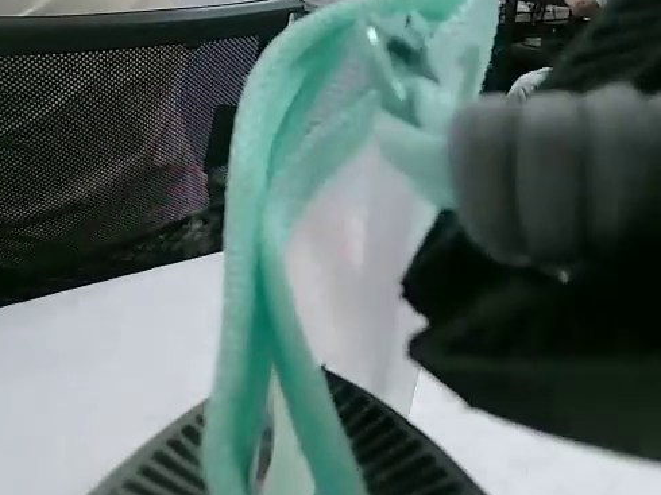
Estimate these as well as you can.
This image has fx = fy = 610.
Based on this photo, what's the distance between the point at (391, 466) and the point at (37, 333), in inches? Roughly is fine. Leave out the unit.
14
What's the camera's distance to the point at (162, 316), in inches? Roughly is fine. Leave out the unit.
16
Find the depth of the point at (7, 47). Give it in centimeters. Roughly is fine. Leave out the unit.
58
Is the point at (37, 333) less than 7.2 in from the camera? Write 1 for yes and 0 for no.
0
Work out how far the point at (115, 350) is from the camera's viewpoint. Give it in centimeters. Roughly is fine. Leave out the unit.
38
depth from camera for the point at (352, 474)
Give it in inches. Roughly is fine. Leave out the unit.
4
